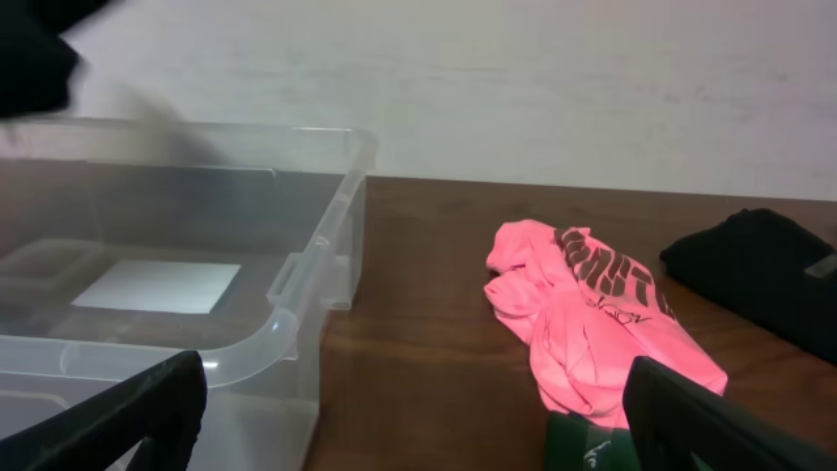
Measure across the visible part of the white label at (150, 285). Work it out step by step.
Real size ≈ 12.1 cm
Opposite edges: (93, 283), (225, 289)
Size in pixels = √((225 − 93)² + (289 − 283)²) = 132 px
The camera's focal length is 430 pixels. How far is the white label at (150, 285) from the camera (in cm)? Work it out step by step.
Distance from the camera = focal length × real size ÷ size in pixels = 430 × 12.1 ÷ 132 = 39.4 cm
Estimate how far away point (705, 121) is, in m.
0.549
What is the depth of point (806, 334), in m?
0.333
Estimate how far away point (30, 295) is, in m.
0.364
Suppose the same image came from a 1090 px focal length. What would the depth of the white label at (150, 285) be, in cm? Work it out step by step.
Distance from the camera = focal length × real size ÷ size in pixels = 1090 × 12.1 ÷ 132 = 99.9 cm
